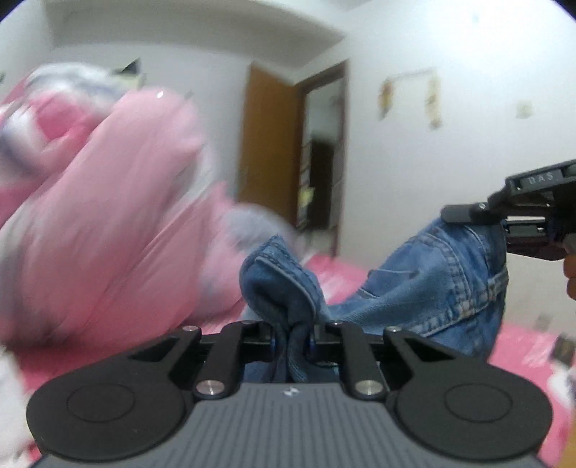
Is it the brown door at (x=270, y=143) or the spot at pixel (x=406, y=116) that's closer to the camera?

spot at pixel (x=406, y=116)

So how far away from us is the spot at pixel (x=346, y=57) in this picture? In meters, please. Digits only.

1.988

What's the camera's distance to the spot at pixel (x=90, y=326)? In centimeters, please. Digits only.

34.4

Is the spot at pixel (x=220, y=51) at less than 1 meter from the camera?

No

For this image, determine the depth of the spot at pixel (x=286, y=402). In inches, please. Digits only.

2.2

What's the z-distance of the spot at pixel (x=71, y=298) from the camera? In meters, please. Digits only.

0.303

